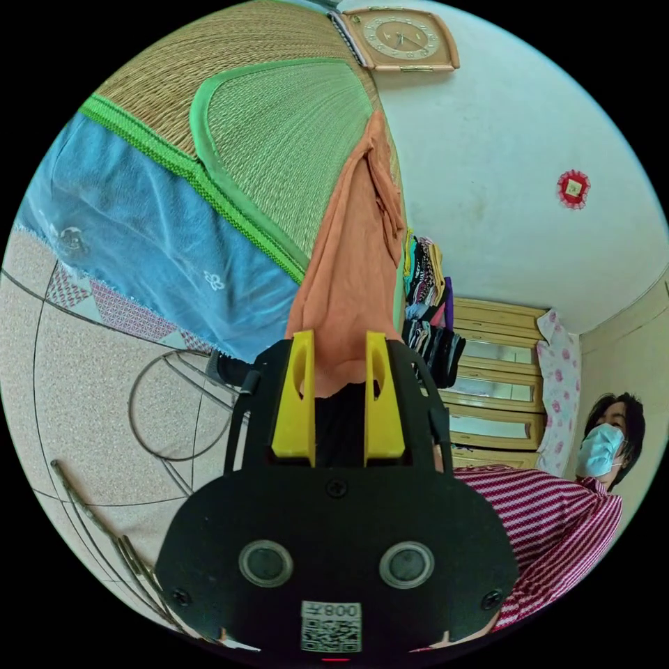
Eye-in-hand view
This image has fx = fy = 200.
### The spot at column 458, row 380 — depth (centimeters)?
145.4 cm

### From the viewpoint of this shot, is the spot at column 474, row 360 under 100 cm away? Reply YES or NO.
NO

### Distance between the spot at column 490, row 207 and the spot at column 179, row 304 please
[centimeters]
123.9 cm

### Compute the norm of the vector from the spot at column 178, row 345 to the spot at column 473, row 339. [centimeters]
196.6 cm

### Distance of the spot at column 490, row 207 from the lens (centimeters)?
64.8 cm

